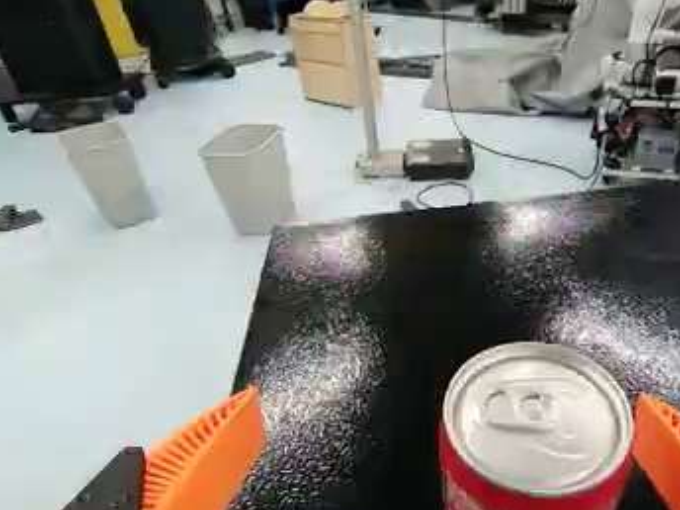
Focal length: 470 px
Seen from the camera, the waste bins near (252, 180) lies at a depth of 2.03 meters.
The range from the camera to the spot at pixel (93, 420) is 1.44 meters.
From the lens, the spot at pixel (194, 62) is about 4.63 meters away.
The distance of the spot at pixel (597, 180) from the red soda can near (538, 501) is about 2.38 meters.
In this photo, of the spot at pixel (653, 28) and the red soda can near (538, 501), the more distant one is the spot at pixel (653, 28).
